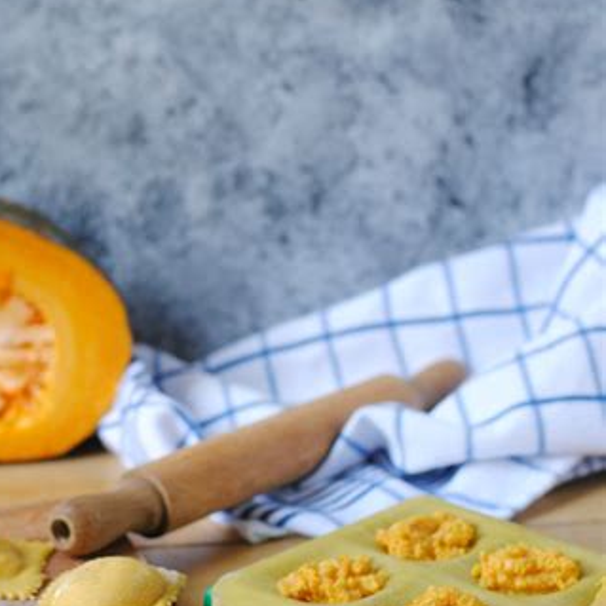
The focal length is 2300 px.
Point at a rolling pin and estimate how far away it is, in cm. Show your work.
Position in the image: (232, 464)
Endpoints: (54, 540), (464, 369)
Size in the image = √((464 - 54)² + (540 - 369)²) = 444 px
True size ≈ 19.7 cm
Distance = focal length × true size / size in the image = 2300 × 19.7 / 444 = 102.0 cm
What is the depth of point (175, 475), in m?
0.999
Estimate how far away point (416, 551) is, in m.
0.917
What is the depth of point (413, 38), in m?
1.212
